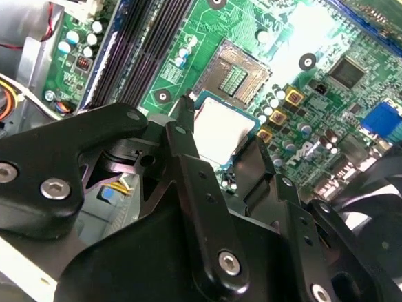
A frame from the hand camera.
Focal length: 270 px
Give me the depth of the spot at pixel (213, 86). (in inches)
7.8in.

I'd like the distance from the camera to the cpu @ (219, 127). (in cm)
15.1cm.

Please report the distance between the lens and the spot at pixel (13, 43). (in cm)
19.7cm.

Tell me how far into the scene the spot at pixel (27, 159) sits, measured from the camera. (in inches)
2.7in.

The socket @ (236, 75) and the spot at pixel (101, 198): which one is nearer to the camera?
The socket @ (236, 75).

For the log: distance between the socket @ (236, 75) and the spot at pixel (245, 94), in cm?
1.5cm.

